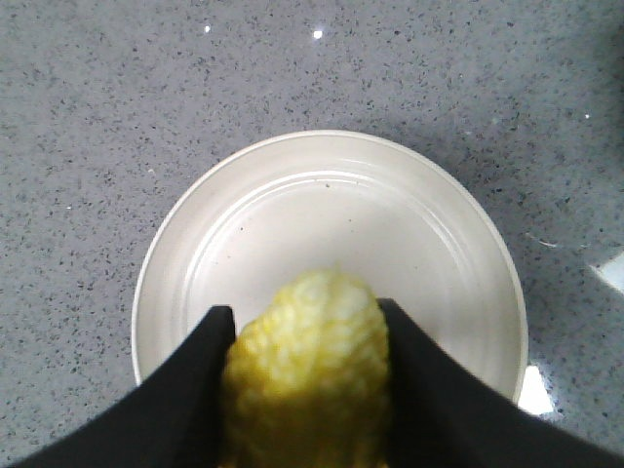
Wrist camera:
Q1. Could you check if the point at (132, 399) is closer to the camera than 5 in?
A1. Yes.

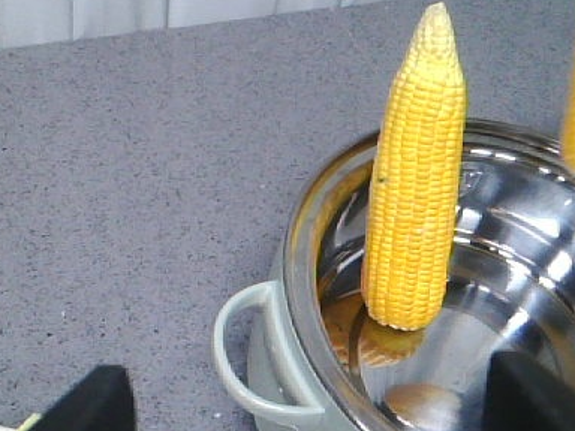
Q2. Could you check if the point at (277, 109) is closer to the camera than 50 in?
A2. Yes.

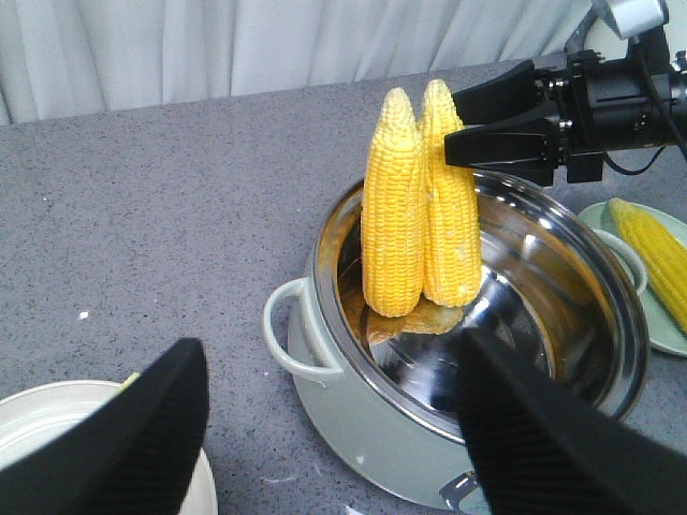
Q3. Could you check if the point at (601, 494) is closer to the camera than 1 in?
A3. No.

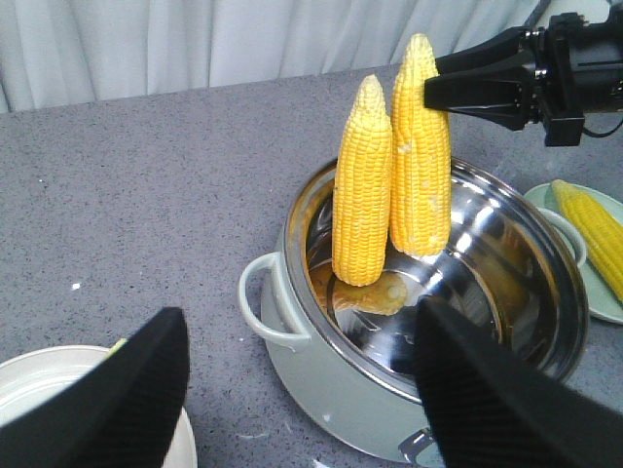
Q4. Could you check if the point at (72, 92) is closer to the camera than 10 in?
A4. No.

